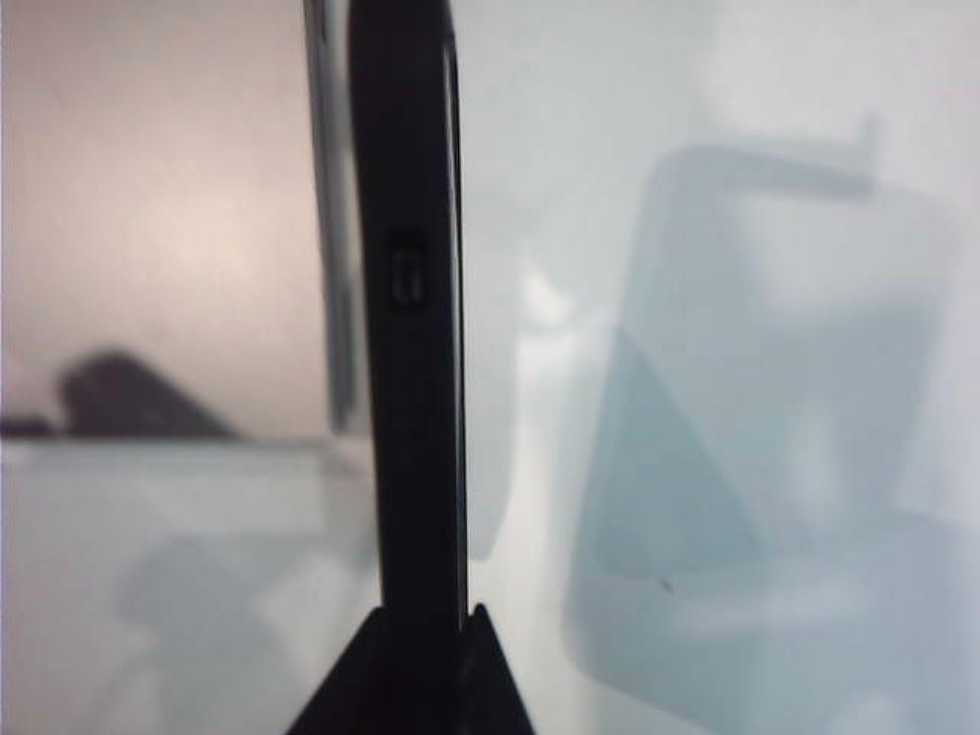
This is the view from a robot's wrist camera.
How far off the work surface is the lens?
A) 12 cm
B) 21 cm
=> B)
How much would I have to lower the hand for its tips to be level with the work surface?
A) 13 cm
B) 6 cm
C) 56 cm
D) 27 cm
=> A)
